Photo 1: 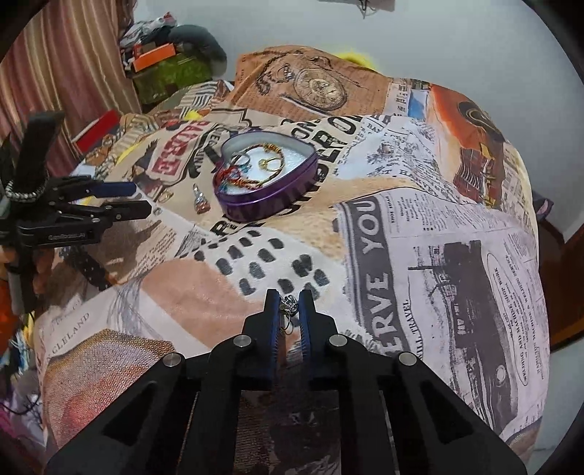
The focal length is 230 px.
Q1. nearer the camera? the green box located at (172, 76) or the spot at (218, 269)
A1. the spot at (218, 269)

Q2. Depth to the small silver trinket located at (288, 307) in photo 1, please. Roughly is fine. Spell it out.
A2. twelve centimetres

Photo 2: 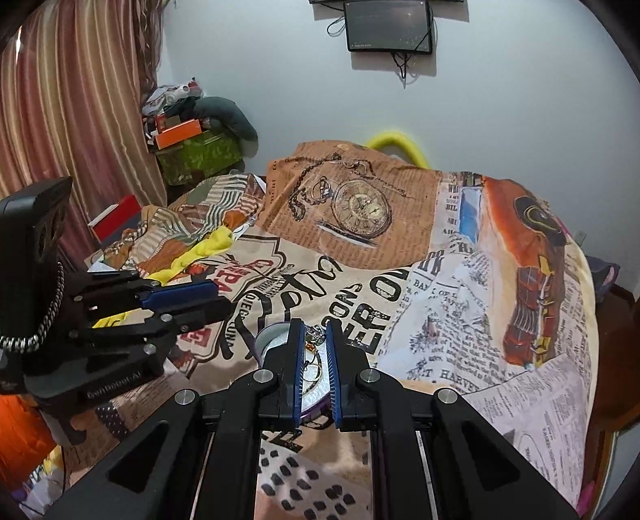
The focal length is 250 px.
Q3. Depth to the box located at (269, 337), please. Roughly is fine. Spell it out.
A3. twenty-four centimetres

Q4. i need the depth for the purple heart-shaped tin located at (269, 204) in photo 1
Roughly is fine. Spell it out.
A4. nineteen centimetres

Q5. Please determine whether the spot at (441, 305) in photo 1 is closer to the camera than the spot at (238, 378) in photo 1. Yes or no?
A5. no

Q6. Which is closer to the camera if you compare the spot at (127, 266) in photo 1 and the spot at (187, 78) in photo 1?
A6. the spot at (127, 266) in photo 1

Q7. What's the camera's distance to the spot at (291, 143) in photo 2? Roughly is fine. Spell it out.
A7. one hundred forty-three centimetres

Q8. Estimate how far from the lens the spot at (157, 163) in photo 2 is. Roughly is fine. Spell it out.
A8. one hundred forty-one centimetres

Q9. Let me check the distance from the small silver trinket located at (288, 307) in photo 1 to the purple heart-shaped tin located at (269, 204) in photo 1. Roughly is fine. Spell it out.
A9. ten centimetres

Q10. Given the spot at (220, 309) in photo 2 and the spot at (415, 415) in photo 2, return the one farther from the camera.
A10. the spot at (220, 309) in photo 2

